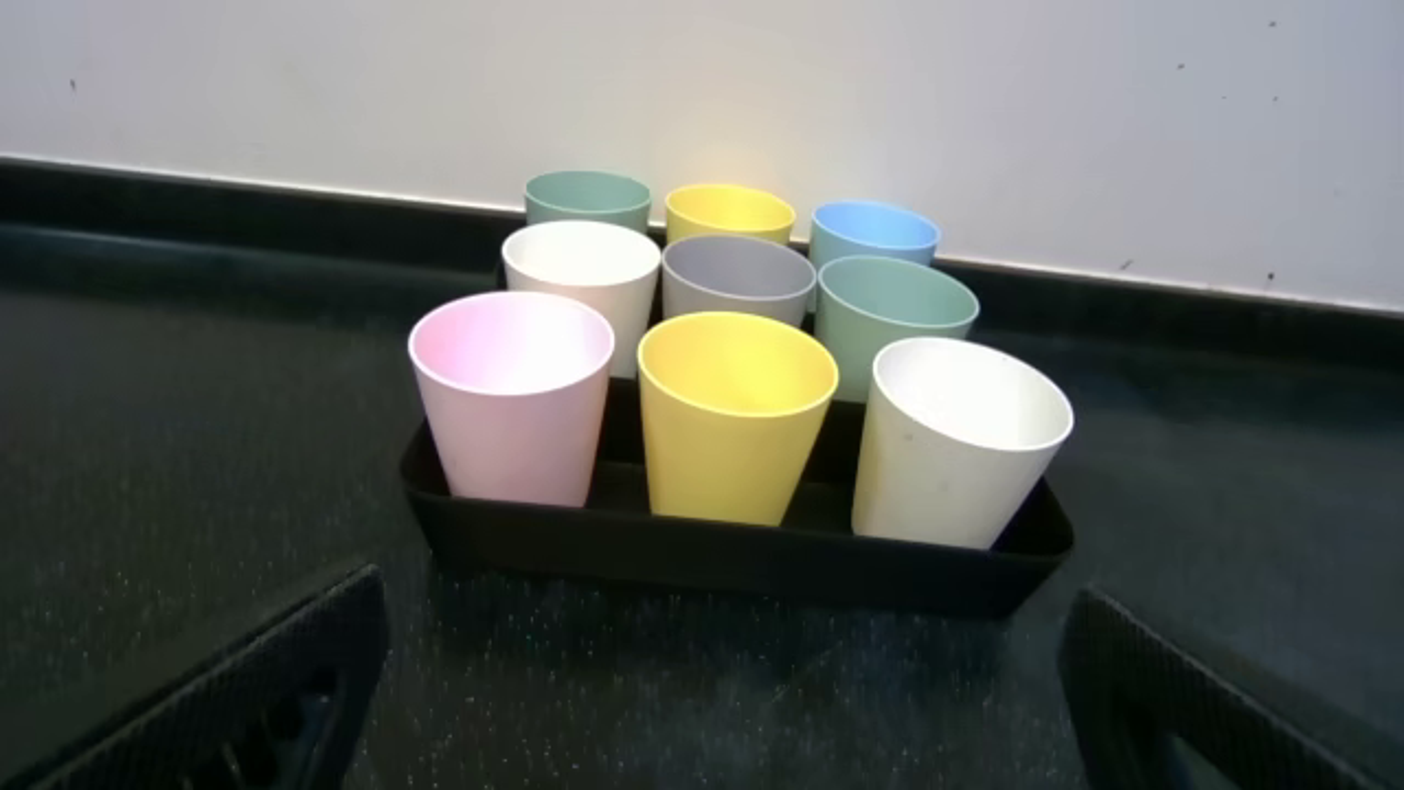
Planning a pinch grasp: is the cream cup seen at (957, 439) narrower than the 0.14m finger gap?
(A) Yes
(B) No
A
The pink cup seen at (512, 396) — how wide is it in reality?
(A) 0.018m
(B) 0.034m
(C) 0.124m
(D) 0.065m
D
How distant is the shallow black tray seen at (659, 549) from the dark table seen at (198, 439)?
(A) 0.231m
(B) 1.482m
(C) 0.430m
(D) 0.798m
A
